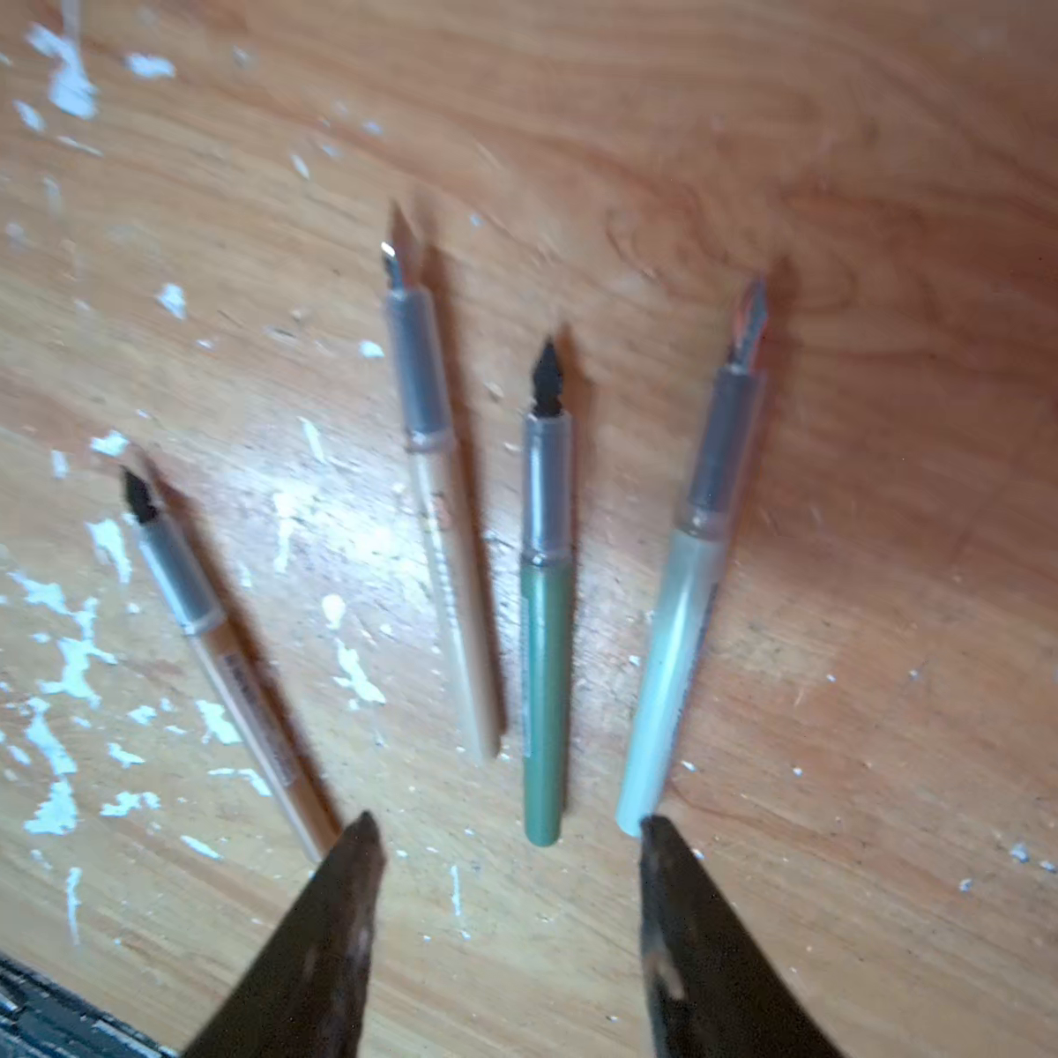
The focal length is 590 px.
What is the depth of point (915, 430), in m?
0.112
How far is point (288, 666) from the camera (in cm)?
17.1
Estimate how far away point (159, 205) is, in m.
0.133
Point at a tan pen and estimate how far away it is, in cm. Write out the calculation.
Pixel: (430, 438)
Endpoints: (398, 249), (485, 759)
Apparent size = √((485 - 398)² + (759 - 249)²) = 517 px
Real size ≈ 11.6 cm
Depth = focal length × real size / apparent size = 590 × 11.6 / 517 = 13.2 cm
